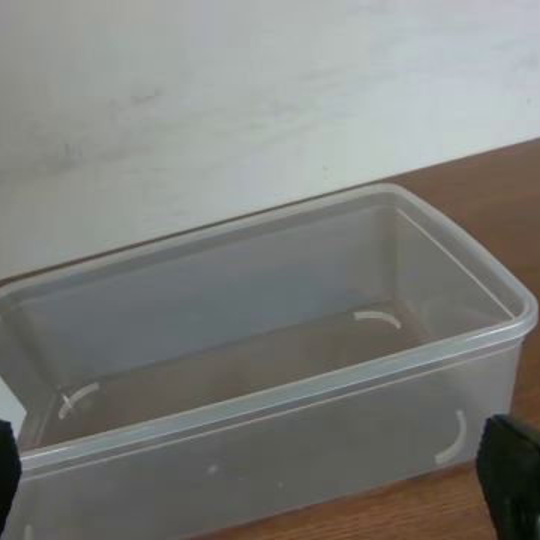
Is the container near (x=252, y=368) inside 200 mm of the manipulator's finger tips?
no
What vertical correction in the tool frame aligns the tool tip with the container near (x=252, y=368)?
159 mm down
